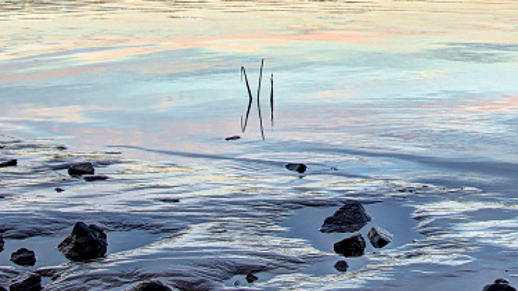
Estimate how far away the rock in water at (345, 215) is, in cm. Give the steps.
Edge pixels: (323, 232), (361, 203)
Actual size: about 34.3 cm
Size in the image = sqrt((361 - 323)^2 + (232 - 203)^2) = 48 px
Focal length: about 1010 px
Distance from the camera = focal length * actual size / size in the image = 1010 * 34.3 / 48 = 721.7 cm
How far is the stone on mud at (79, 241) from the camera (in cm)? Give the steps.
Edge pixels: (58, 245), (108, 245)
Actual size: about 32.4 cm
Size in the image = 108 - 58 = 50 px
Distance from the camera = focal length * actual size / size in the image = 1010 * 32.4 / 50 = 654.5 cm
